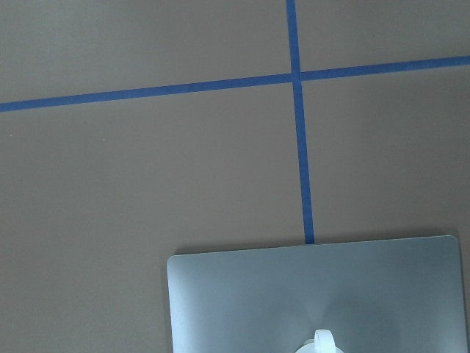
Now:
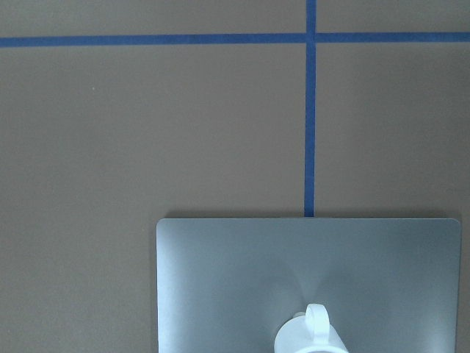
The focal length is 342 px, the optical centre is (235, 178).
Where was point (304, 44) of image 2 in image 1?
[290, 83]
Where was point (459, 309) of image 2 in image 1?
[468, 325]
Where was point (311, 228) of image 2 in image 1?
[312, 254]
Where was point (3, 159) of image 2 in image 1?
[24, 210]
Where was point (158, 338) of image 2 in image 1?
out of view
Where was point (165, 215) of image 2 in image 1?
[175, 252]
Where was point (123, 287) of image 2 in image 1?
[138, 324]
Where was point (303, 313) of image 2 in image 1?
[312, 340]
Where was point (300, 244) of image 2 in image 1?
[304, 271]
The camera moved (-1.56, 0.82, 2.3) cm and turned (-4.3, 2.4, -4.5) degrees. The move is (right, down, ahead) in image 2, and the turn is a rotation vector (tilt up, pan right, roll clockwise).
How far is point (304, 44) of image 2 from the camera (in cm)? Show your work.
Same point in image 1: (290, 83)
Lens distortion: small
Without the rotation = (290, 83) rotated by (4.3, -2.4, 4.5) degrees = (285, 60)
Shift in x = 285 - 304 = -19 px
Pixels from centre = 285 - 235 = 50 px
Depth = (focal length · move right - pixels from centre · move ahead) / shift = (342 · (-1.56) - 50 · 2.3) / (-19) = (-533.52 - 115) / (-19) = -648.52 / (-19) = 34.1 cm
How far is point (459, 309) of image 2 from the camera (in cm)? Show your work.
Same point in image 1: (468, 325)
Lens distortion: small
Without the rotation = (468, 325) rotated by (4.3, -2.4, 4.5) degrees = (431, 308)
Shift in x = 431 - 459 = -28 px
Pixels from centre = 431 - 235 = 196 px
Depth = (focal length · move right - pixels from centre · move ahead) / shift = (342 · (-1.56) - 196 · 2.3) / (-28) = (-533.52 - 450.8) / (-28) = -984.32 / (-28) = 35.2 cm
